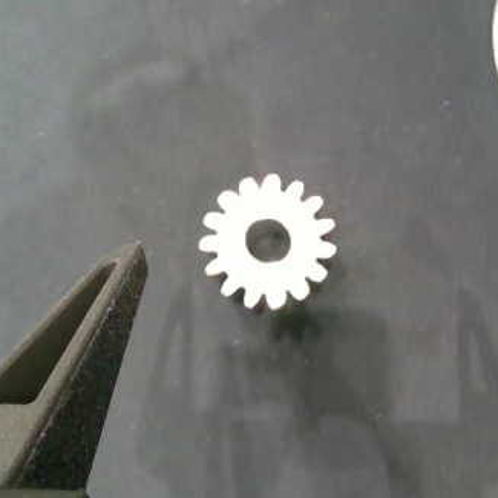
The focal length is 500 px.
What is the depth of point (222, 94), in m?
0.19
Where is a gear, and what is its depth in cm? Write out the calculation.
Position in the image: (273, 278)
Endpoints: (199, 242), (328, 242)
Size in pixels = 328 - 199 = 129 px
True size ≈ 4.0 cm
Distance from the camera = focal length · true size / size in pixels = 500 · 4.0 / 129 = 15.5 cm
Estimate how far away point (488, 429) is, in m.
0.17
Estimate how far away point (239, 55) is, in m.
0.19
